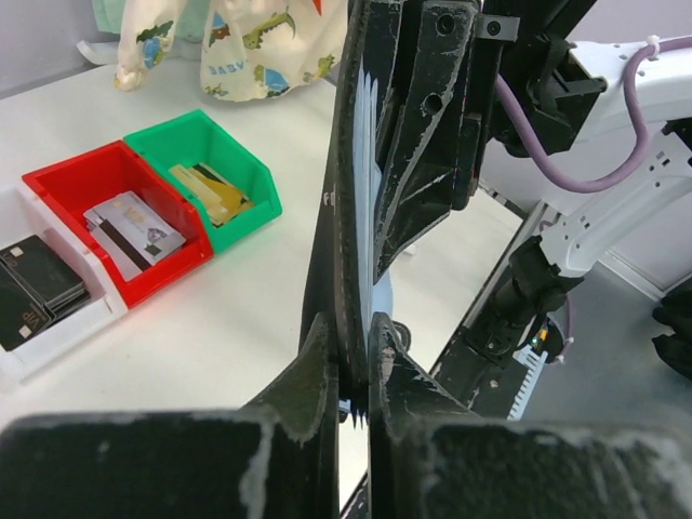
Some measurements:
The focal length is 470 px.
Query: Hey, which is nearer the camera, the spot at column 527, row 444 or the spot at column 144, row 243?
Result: spot at column 527, row 444
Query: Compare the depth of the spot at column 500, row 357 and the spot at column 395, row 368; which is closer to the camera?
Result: spot at column 395, row 368
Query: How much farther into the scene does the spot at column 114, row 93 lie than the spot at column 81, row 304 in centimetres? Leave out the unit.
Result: 21.9
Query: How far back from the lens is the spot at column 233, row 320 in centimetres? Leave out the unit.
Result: 57.0
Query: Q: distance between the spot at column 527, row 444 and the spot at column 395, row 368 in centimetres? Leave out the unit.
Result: 6.4
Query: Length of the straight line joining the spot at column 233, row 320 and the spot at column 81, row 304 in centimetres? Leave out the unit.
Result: 16.3
